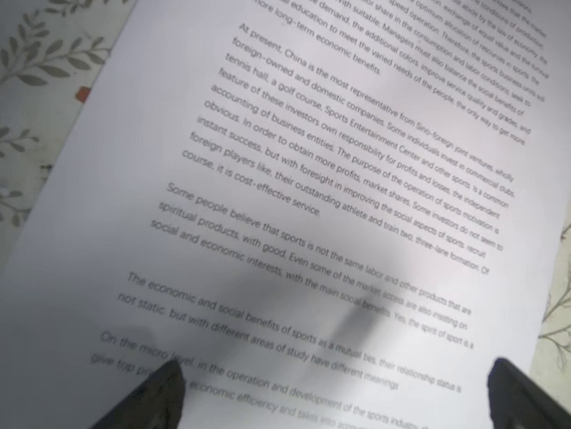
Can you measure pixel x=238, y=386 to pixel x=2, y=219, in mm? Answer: Close to 91 mm.
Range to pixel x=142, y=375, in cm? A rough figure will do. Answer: I'd say 12 cm.
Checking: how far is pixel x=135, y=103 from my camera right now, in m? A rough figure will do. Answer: It's about 0.12 m away.
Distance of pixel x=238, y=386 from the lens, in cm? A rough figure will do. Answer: Pixel x=238, y=386 sits about 12 cm away.
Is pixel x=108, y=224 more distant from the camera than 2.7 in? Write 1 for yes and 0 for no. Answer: 1
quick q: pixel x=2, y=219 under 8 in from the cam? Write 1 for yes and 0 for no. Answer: 1
